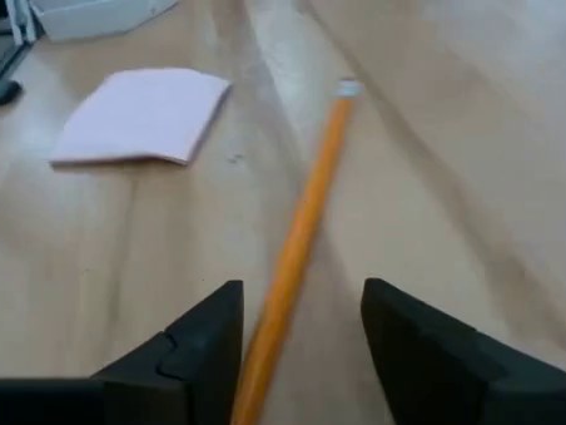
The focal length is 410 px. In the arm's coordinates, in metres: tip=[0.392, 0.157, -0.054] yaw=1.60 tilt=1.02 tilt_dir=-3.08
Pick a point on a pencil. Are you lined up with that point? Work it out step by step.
Pencil: at (296, 256)
Spot straight below the gripper: (304, 308)
Gap right in the picture ≈ -0.002 m
Gap up in the picture ≈ 0.017 m
Picture right, in the arm's axes = (cos(yaw), sin(yaw)) = (cos(1.60), sin(1.60)) = (-0.029, 1.000)
Picture up, in the arm's axes = (-sin(yaw), cos(yaw)) = (-1.000, -0.029)
Move = gap right · picture right + gap up · picture up = -0.002 · (-0.029, 1.000) + 0.017 · (-1.000, -0.029) = (-0.017, -0.002) m
Goal = tip + move = (0.392, 0.157) + (-0.017, -0.002) = (0.375, 0.155) m
Length of the move = √((-0.017)² + (-0.002)²) = 0.017 m
Lined up (within 0.02 m)? 0.017 < 0.02, so yes
